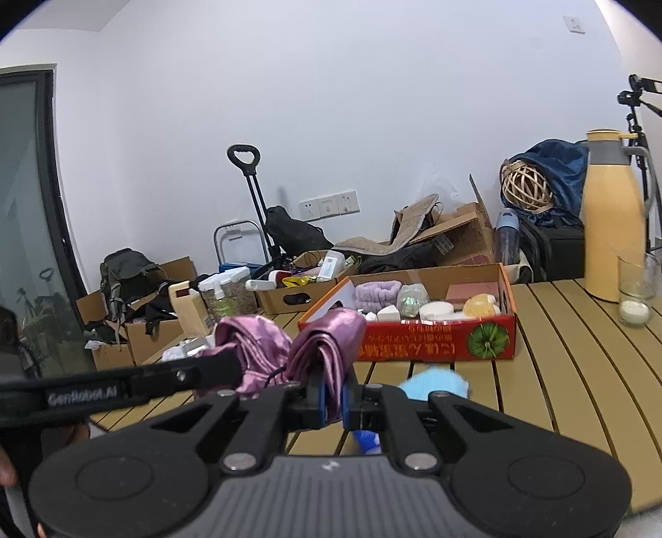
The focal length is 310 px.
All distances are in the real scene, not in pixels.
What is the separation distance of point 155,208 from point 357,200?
3.808 ft

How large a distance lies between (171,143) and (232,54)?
0.569m

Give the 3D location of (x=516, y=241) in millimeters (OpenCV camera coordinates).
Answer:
(465, -144, 667)

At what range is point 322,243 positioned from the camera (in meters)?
1.071

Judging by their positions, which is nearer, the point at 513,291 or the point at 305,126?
the point at 513,291

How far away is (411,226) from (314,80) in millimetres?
784

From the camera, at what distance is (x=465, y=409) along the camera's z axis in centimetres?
8.5

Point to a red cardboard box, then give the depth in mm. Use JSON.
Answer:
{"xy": [435, 335], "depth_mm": 385}

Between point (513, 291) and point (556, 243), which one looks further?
point (556, 243)

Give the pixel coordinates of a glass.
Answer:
[635, 290]

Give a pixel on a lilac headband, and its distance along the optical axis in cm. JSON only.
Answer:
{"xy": [379, 290], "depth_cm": 58.1}

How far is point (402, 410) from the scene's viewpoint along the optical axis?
84 millimetres

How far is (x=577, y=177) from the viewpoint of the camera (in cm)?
68.4

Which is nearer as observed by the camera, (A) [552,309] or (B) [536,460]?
(B) [536,460]

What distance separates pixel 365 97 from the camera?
3.274 ft

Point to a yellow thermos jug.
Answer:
(612,215)

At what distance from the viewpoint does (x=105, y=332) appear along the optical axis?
122.8 centimetres

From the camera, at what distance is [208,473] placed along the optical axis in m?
0.050

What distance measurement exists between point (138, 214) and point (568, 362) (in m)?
2.021

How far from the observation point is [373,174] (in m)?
1.114

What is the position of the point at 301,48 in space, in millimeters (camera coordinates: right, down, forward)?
(-127, -1053, 972)
